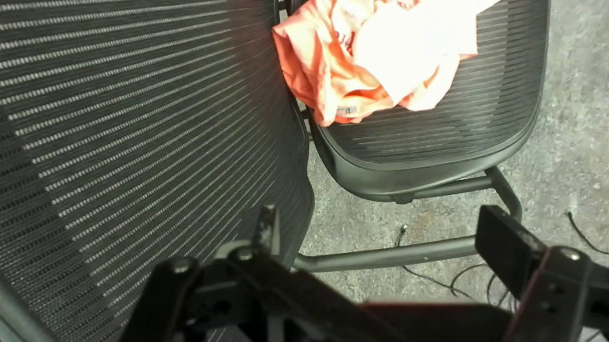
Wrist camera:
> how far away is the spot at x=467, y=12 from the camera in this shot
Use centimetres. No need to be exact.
60 cm
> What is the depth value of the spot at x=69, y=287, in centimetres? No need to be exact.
26 cm
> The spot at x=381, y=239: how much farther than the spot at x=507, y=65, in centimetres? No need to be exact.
73 cm
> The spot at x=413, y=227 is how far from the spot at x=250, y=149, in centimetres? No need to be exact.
104 cm
